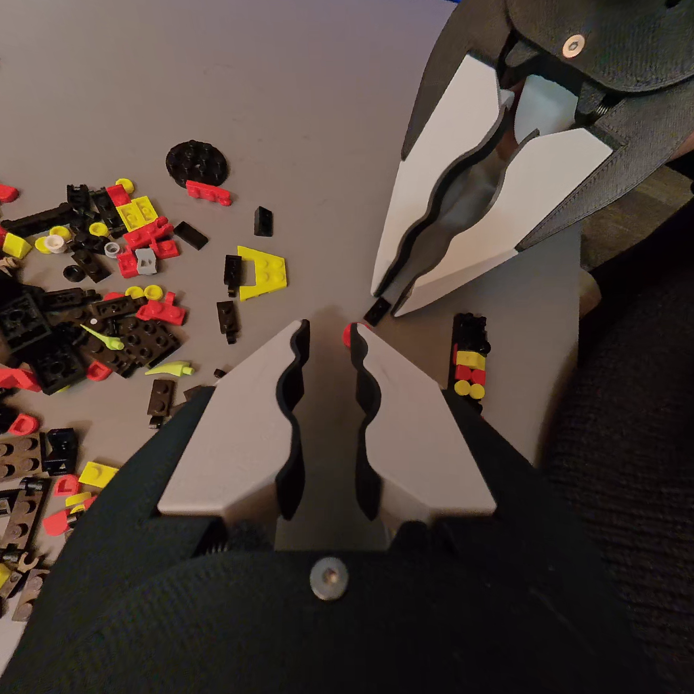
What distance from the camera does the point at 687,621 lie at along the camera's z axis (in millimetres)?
120

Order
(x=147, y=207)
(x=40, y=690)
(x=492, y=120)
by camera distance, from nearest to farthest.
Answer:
(x=40, y=690) → (x=492, y=120) → (x=147, y=207)

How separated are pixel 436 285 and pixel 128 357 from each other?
0.477 feet

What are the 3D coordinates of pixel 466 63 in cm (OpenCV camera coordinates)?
(4.6, -10.8, 13.0)

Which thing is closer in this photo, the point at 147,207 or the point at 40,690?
the point at 40,690

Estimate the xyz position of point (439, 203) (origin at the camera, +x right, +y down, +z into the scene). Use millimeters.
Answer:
(43, -66, 157)

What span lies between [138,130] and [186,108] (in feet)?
0.107

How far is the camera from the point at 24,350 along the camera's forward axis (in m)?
0.124

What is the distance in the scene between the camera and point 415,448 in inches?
3.00

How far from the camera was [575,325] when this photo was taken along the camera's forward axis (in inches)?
8.38

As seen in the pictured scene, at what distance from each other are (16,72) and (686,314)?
0.392 metres

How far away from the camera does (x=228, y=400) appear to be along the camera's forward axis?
0.291 feet

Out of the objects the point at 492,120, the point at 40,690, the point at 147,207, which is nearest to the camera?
the point at 40,690

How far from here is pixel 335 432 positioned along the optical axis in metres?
0.157

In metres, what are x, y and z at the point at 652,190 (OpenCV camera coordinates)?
(1.375, -0.697, 1.542)

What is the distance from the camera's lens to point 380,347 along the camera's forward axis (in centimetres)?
11.5

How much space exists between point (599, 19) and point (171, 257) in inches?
7.36

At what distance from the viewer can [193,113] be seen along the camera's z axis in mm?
197

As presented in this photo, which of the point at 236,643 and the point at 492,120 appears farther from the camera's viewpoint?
the point at 492,120

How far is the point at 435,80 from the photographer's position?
5.35 inches

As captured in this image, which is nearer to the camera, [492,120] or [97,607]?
[97,607]

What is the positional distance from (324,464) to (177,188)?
16.7 cm

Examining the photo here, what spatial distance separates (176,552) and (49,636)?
18 millimetres
